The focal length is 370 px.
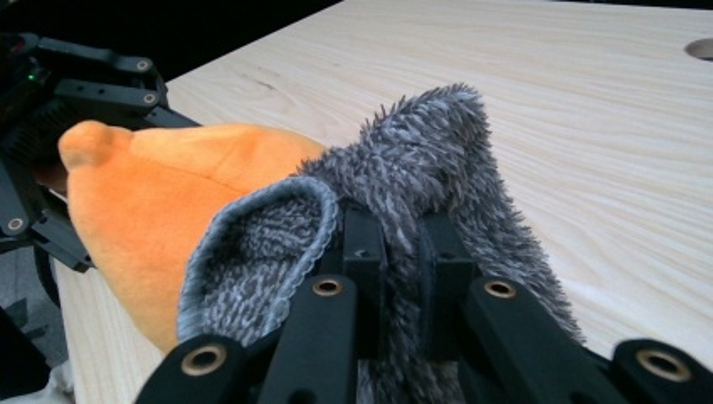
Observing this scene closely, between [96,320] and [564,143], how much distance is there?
13.39 inches

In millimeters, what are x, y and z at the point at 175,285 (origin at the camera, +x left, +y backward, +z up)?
(54, -110, -25)

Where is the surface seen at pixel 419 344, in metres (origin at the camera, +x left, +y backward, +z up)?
(-0.014, -0.082, -0.032)

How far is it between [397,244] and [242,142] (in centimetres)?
8.2

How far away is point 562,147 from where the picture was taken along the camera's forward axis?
259 mm

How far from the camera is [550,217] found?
0.714 ft

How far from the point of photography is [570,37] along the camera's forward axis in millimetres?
380

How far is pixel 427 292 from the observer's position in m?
0.076

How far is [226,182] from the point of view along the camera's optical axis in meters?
0.127

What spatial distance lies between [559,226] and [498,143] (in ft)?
0.292

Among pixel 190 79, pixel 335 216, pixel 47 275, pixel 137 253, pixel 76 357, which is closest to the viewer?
pixel 335 216

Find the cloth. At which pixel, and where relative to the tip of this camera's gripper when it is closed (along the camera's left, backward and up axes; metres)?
(438,143), offset (-0.013, 0.016, 0.022)

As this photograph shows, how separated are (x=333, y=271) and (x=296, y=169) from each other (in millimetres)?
60

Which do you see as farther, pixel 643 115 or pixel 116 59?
pixel 643 115

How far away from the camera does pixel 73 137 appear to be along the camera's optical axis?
11.8 centimetres

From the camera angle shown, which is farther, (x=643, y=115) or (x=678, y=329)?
(x=643, y=115)

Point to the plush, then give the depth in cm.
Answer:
(169,194), 12.4 cm

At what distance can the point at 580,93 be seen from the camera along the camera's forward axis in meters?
0.303

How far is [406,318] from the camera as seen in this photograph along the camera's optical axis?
0.083m
